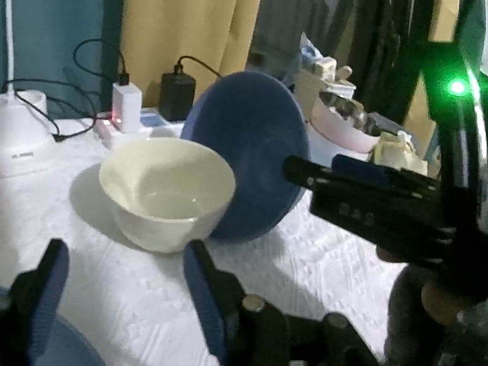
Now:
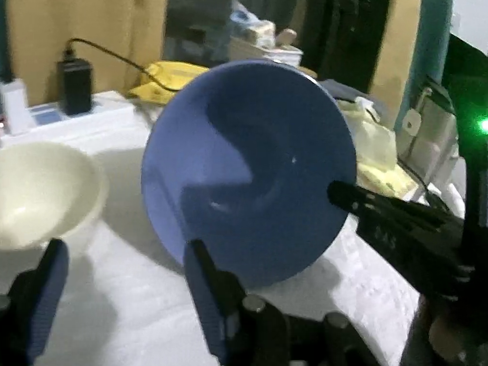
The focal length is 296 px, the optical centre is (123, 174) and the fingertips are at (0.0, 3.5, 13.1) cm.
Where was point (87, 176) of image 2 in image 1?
[219, 172]
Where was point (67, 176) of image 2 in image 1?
[197, 170]
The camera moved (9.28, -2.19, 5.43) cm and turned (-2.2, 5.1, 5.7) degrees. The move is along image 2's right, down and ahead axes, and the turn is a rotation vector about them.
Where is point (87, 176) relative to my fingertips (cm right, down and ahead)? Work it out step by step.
Same point in image 1: (219, 172)
Lens distortion: small
Without the rotation = (219, 172) rotated by (2.2, -5.1, -5.7) degrees = (190, 153)
Disparity in x = 190 - 87 = 103 px
Pixels from centre = 190 - 123 = 67 px
Depth = (focal length * move right - pixels from centre * move ahead) / disparity = (296 * 9.28 - 67 * 5.43) / 103 = (2746.88 - 363.81) / 103 = 2383.07 / 103 = 23.1 cm
Right of the camera = (x - centre x) * depth / focal length = (87 - 123) * 23.1 / 296 = -2.8 cm
Down from the camera = (y - centre y) * depth / focal length = (176 - 174) * 23.1 / 296 = 0.2 cm
Offset = (right, down, depth) - fingertips = (-2.8, 0.2, 23.1) - (0.0, 3.5, 13.1) = (-2.8, -3.3, 10.0) cm
Between the fingers? no
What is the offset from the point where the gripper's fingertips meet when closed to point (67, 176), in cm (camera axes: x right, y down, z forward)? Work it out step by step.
Same point in image 1: (197, 170)
Lens distortion: small
Without the rotation = (197, 170) rotated by (2.2, -5.1, -5.7) degrees = (168, 153)
Disparity in x = 168 - 67 = 101 px
Pixels from centre = 168 - 123 = 45 px
Depth = (focal length * move right - pixels from centre * move ahead) / disparity = (296 * 9.28 - 45 * 5.43) / 101 = (2746.88 - 244.35) / 101 = 2502.53 / 101 = 24.8 cm
Right of the camera = (x - centre x) * depth / focal length = (67 - 123) * 24.8 / 296 = -4.7 cm
Down from the camera = (y - centre y) * depth / focal length = (176 - 174) * 24.8 / 296 = 0.2 cm
Offset = (right, down, depth) - fingertips = (-4.7, 0.2, 24.8) - (0.0, 3.5, 13.1) = (-4.7, -3.3, 11.7) cm
Between the fingers? no
